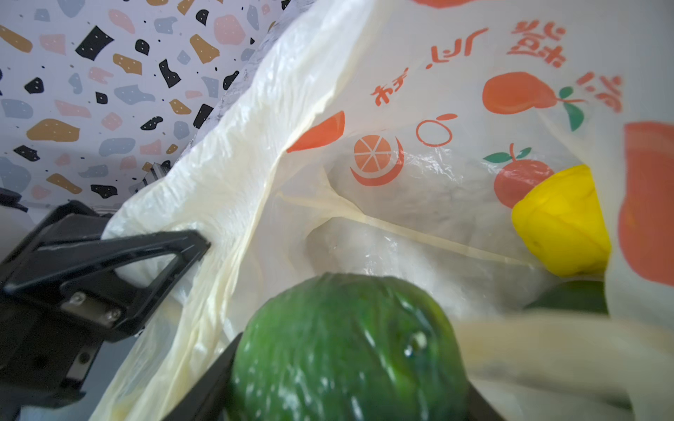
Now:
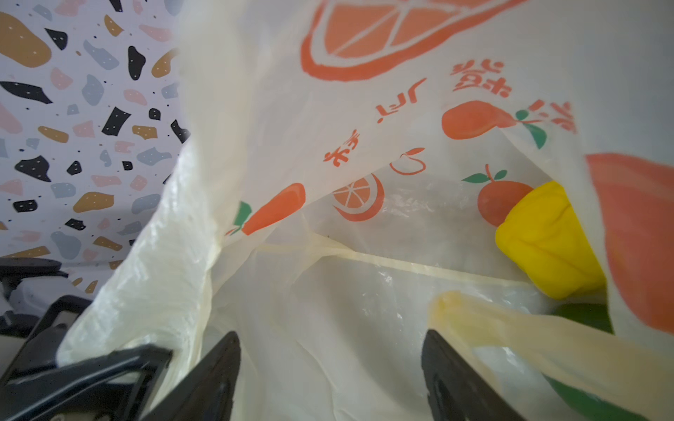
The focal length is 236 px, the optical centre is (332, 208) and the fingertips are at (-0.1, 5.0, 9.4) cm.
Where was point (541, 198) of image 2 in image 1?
[569, 177]
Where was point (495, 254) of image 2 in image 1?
[502, 235]
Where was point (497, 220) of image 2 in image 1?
[512, 201]
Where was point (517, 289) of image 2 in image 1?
[519, 268]
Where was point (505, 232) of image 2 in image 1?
[526, 207]
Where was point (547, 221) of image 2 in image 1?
[576, 197]
